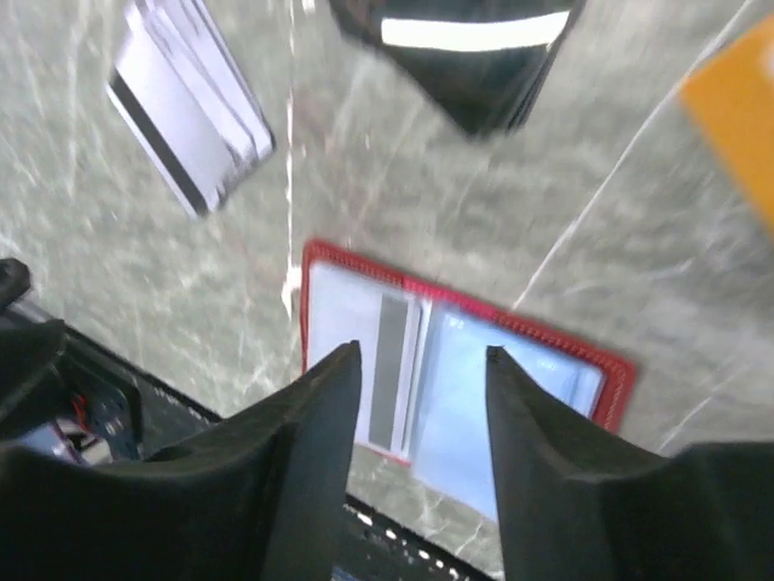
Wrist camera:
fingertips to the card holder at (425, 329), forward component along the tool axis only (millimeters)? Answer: 52
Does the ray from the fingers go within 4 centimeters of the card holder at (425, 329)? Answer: No.
